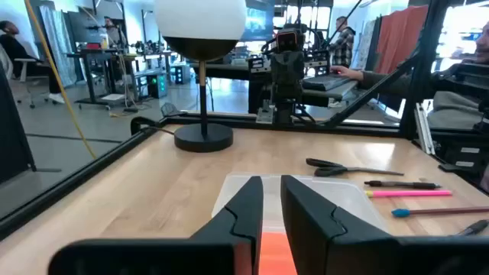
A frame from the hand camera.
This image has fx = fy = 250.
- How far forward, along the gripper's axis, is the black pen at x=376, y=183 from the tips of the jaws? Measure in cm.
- About 32.3 centimeters
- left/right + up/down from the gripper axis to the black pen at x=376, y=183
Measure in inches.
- Right 9.4 inches, down 7.3 inches
